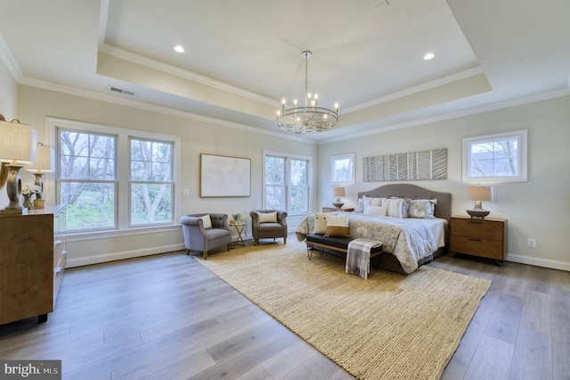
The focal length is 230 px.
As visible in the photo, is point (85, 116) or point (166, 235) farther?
point (166, 235)

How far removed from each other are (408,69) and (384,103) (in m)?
1.18

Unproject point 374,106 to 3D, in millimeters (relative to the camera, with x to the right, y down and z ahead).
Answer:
(1940, -1805, 5012)

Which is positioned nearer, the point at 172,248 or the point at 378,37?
the point at 378,37

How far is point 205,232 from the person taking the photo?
4.15 meters

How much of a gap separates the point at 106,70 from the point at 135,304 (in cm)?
311

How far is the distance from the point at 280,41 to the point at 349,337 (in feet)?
11.2

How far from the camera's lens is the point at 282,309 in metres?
2.42

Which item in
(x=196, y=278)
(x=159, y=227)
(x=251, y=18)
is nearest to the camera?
(x=251, y=18)

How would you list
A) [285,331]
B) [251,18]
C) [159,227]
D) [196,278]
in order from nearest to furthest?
1. [285,331]
2. [251,18]
3. [196,278]
4. [159,227]

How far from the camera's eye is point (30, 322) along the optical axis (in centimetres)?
216

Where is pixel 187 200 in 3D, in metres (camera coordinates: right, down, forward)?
(-2.02, 0.21, 4.79)

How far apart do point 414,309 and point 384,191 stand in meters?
3.52

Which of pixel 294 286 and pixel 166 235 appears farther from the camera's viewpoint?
pixel 166 235

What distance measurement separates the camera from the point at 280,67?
143 inches

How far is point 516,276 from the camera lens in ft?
11.1

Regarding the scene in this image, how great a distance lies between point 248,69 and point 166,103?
1.70 meters

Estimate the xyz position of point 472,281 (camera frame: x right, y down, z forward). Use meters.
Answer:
(2.57, 1.25, 3.17)

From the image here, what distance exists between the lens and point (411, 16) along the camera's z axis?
8.31 ft

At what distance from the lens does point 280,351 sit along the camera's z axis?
1.82 meters

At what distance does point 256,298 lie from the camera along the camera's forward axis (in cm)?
267

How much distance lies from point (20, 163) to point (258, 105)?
362cm

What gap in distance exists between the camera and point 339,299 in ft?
8.71
